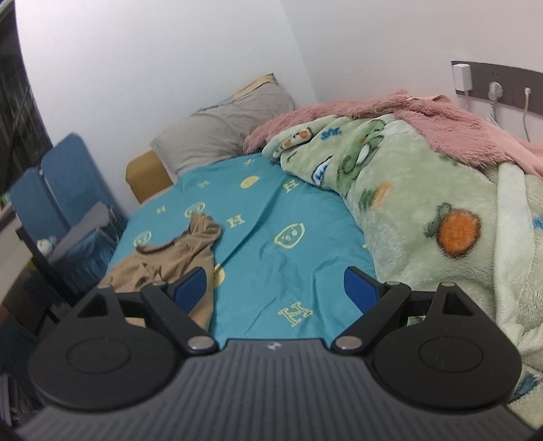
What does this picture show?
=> It shows an unmade bed in a room, seen from behind a black gripper.
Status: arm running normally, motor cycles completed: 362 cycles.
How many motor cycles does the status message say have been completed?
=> The status message says 362 cycles have been completed.
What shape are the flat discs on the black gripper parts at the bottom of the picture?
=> The discs are round.
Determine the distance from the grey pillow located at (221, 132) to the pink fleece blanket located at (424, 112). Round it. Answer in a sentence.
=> Going straight from the grey pillow located at (221, 132) to the pink fleece blanket located at (424, 112) covers 85 cm.
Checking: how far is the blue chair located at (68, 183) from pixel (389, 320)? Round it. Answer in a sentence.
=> The straight-line distance between the blue chair located at (68, 183) and pixel (389, 320) is 162 cm.
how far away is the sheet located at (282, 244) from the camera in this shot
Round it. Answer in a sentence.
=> Looking through the camera, the sheet located at (282, 244) is about 52 cm away.
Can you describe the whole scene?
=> A bed with a patterned sheet stands against a plain, pale wall, with a pillow at the far end and bunched blankets along the right side. A bundle of brown cloth lies on the left part of the bed, and there is dark furniture beyond it. Black gripper parts fill the bottom of the view.
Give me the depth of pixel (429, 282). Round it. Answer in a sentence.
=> The camera's distance to pixel (429, 282) comes out to 20 cm.
